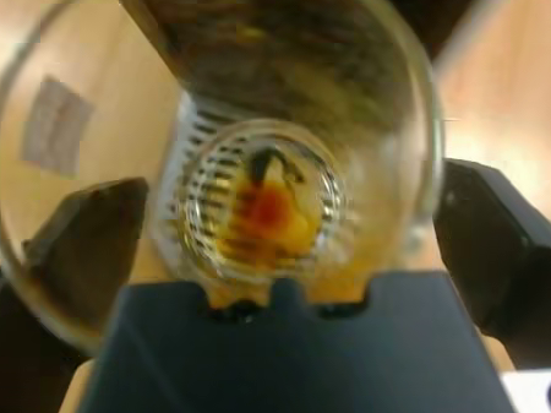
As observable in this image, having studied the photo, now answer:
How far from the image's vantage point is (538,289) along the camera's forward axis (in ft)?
0.238

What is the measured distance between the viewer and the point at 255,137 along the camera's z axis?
14.0 centimetres

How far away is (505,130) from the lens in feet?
0.528

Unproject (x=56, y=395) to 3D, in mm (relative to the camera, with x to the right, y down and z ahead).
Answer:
(-46, 39, 77)

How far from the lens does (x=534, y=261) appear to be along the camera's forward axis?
71 mm

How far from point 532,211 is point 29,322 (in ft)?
0.347

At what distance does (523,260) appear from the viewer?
0.236ft

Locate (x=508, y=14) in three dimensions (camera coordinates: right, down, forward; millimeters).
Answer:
(111, -92, 169)

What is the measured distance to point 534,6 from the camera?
16.9 cm

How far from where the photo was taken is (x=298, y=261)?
13.5 centimetres

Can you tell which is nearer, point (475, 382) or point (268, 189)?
point (475, 382)

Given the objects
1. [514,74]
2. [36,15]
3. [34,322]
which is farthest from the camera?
[36,15]

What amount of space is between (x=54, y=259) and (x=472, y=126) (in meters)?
0.167

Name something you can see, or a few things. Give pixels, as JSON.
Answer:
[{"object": "glass tumbler", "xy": [216, 143]}]

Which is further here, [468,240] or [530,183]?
[530,183]

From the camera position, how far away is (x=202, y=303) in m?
0.056

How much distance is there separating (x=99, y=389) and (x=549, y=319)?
0.079 meters

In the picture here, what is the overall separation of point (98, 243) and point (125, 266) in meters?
0.013
